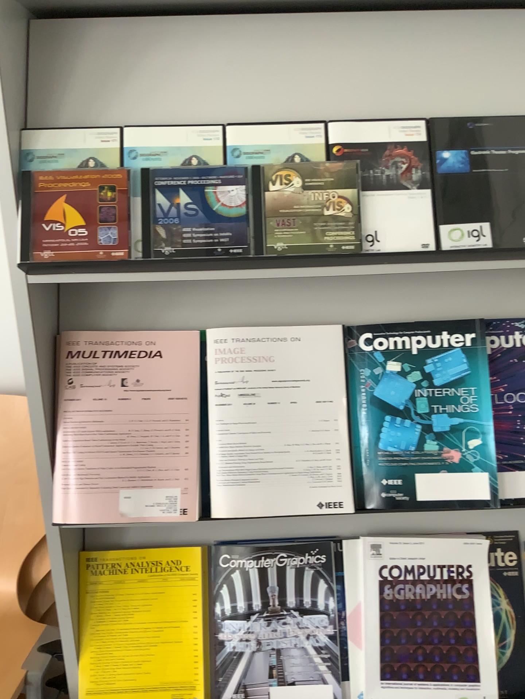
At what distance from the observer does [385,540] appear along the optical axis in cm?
97

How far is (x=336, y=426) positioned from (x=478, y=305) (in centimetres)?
30

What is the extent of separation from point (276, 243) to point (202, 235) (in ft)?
0.32

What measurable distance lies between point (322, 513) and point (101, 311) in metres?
0.46

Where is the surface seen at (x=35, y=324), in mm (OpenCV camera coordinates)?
(-319, -24, 823)

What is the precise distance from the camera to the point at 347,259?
30.1 inches

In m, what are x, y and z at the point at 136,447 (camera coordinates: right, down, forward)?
(-0.18, 0.15, 0.84)

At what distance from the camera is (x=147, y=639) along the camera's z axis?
949 mm

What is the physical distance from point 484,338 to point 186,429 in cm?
47

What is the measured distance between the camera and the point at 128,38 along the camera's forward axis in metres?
0.82

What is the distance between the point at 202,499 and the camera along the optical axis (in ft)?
2.79

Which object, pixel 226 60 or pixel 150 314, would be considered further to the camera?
pixel 150 314

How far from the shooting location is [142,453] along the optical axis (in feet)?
2.77

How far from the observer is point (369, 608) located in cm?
95

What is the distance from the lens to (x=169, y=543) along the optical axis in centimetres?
100

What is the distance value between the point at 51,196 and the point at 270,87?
0.33m

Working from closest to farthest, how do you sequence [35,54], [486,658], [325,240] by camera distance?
[325,240] < [35,54] < [486,658]

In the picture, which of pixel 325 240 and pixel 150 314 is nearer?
pixel 325 240

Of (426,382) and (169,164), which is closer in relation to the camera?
(169,164)

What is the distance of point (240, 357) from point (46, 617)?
0.79 meters

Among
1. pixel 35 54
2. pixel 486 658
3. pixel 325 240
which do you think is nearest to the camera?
pixel 325 240

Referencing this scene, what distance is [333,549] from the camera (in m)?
0.97

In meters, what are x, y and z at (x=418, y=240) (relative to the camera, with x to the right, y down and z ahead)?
(0.21, -0.13, 0.77)
